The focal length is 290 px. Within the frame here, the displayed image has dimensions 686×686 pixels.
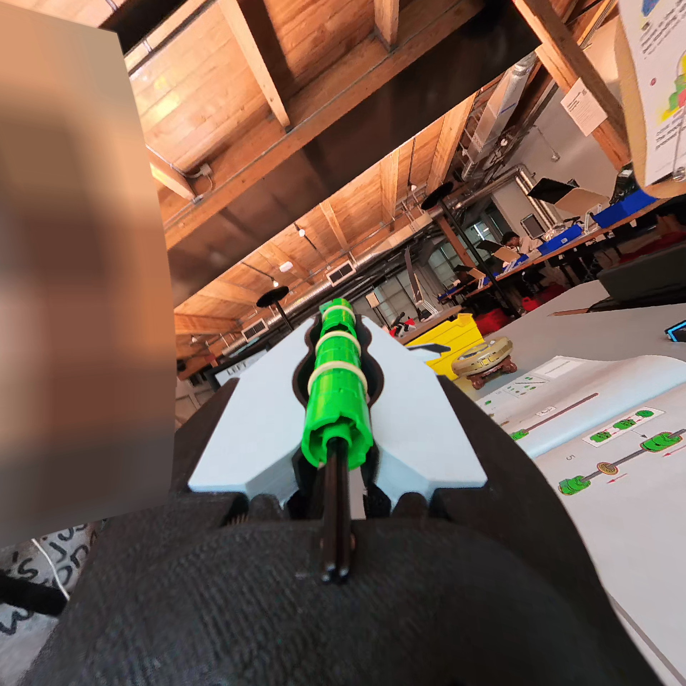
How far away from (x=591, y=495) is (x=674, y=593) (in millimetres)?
65

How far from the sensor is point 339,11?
2.50 metres

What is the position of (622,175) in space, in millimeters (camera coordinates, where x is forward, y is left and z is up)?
(1655, -1605, 964)

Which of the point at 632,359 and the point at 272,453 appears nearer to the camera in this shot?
the point at 272,453

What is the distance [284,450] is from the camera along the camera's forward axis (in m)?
0.07

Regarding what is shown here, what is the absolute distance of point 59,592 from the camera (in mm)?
244

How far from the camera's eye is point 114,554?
0.05 meters

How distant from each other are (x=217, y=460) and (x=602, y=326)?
548 mm

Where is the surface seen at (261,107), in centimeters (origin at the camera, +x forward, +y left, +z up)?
(291.0, 82.5, 238.6)

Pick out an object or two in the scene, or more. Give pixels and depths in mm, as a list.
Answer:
- green bamboo stalk [336, 386]: 76 mm
- black axle [336, 516]: 53 mm

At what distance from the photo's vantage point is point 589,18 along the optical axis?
3976mm

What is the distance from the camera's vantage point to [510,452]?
0.229 feet

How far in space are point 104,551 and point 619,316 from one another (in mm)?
590

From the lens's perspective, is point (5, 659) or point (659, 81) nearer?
point (5, 659)

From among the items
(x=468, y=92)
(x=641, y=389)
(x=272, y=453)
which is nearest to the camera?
(x=272, y=453)

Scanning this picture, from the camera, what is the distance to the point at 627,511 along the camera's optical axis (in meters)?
0.16

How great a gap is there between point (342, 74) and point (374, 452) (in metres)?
3.94

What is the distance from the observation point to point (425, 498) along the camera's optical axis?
2.48 inches
